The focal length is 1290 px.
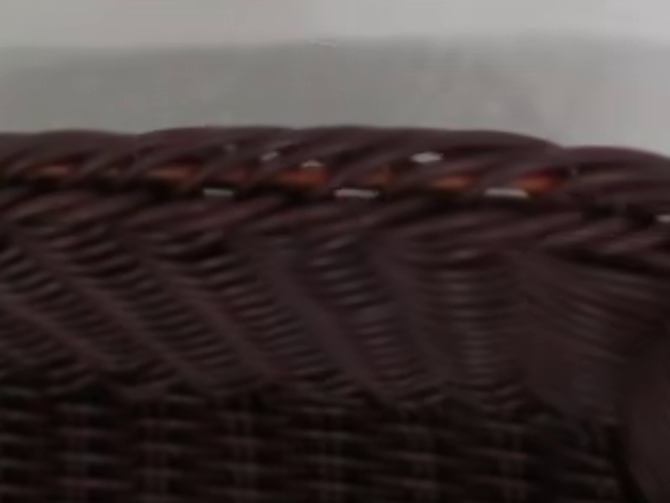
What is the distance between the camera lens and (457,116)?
29.7 cm

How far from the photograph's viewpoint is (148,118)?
1.028 feet

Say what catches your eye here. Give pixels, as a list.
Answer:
- basket [263, 303]

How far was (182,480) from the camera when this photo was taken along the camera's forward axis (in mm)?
313

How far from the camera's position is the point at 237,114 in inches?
12.12

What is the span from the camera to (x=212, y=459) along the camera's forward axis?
312mm

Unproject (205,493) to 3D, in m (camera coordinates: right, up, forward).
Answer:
(-0.030, -0.057, 0.312)

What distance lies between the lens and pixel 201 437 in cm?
31.2

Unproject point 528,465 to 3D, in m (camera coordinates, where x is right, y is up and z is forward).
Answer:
(0.045, -0.050, 0.298)

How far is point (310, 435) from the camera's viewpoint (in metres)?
0.307

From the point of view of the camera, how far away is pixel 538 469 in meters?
0.298
